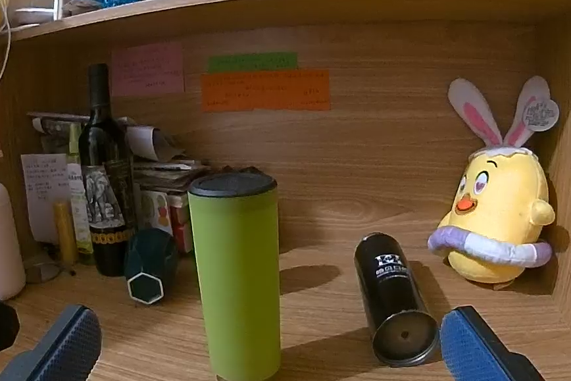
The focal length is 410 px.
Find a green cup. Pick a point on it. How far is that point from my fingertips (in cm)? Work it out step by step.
Where the fingertips would meet: at (271, 308), depth ≈ 12.9 cm
Green cup: at (230, 206), depth ≈ 26.7 cm
Forward = object depth − fingertip depth = 26.7 − 12.9 = 13.8 cm
Right of the fingertips ≈ -2.6 cm
Down from the fingertips ≈ -3.0 cm
Distance = √(forward² + right² + down²) = √(13.8² + (-2.6)² + (-3.0)²) = 14.4 cm
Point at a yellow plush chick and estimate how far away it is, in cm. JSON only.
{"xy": [500, 197], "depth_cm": 41.8}
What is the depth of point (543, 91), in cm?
43.6
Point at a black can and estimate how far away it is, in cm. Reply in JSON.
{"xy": [402, 325], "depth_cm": 33.3}
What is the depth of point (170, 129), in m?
0.67
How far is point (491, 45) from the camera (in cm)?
49.3
